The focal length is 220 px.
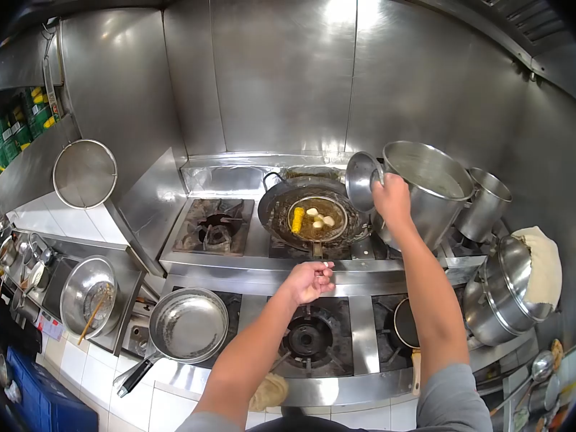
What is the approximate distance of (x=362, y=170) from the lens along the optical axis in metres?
0.568

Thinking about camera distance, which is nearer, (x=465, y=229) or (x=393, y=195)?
(x=393, y=195)

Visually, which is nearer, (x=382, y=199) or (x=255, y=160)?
(x=382, y=199)

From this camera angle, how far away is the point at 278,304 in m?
0.408

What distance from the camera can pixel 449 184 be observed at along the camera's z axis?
2.183 ft

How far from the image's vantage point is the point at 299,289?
18.15 inches

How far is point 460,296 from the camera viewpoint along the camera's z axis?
73.2cm

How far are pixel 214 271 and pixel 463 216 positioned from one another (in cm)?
114.1

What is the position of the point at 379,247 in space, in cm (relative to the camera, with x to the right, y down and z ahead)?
(35.0, 12.0, 79.2)

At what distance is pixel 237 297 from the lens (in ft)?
2.549

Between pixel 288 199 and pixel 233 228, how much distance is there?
0.268 meters

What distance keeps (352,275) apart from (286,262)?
0.855 feet

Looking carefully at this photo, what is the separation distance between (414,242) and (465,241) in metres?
0.740

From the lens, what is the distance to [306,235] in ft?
2.486

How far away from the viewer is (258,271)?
2.862 feet

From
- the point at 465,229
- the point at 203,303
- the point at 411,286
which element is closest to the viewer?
the point at 411,286

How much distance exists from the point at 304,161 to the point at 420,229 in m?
0.570

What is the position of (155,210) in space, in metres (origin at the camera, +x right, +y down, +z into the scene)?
(-0.538, -0.024, 0.784)

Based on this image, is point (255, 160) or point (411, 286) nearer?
point (411, 286)

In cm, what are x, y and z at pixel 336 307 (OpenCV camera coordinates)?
(18.3, 34.4, 77.0)

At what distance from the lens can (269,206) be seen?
846 mm

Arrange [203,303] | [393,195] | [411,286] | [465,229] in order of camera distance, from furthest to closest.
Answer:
[465,229]
[203,303]
[393,195]
[411,286]

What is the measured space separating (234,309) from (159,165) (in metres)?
0.638
